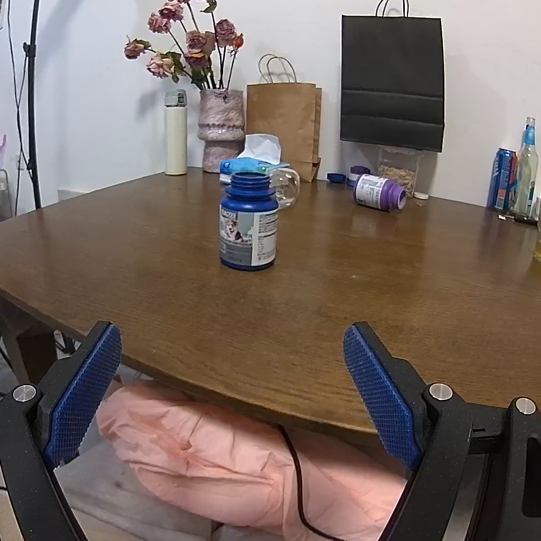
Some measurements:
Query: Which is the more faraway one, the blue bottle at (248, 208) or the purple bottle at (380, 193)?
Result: purple bottle
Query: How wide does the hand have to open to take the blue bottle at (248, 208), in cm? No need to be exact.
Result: 6
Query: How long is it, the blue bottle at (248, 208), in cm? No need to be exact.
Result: 10
